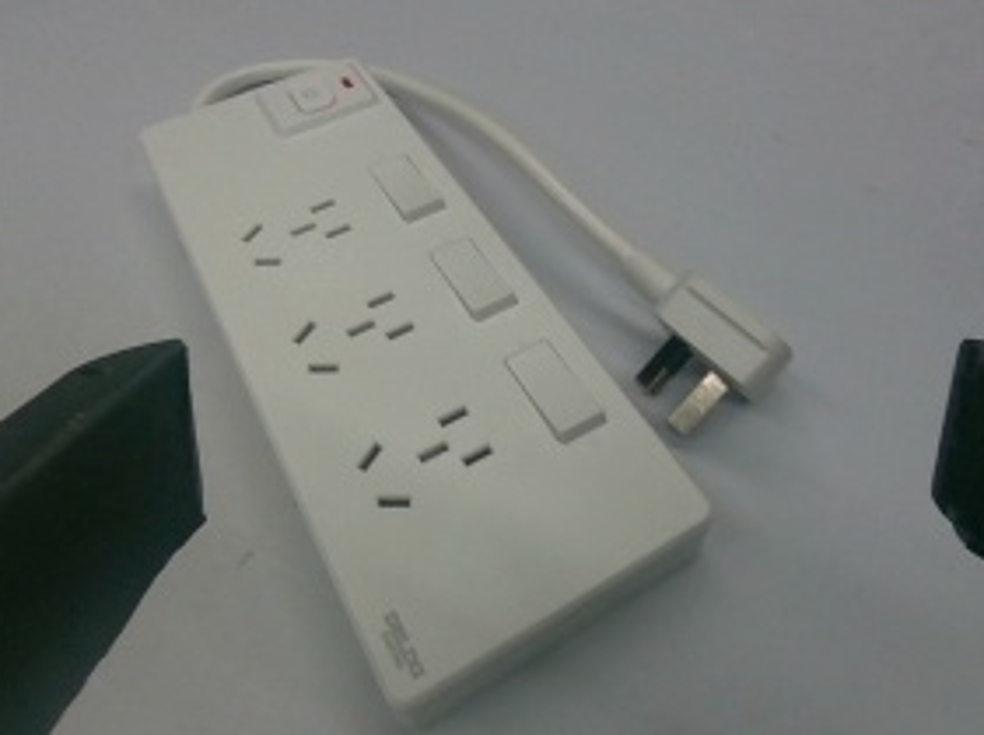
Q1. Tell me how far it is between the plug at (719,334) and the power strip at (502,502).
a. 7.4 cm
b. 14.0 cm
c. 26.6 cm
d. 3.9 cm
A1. a.

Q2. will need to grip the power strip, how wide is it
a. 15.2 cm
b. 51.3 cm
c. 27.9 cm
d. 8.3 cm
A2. d.

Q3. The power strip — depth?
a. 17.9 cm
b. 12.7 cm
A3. a.

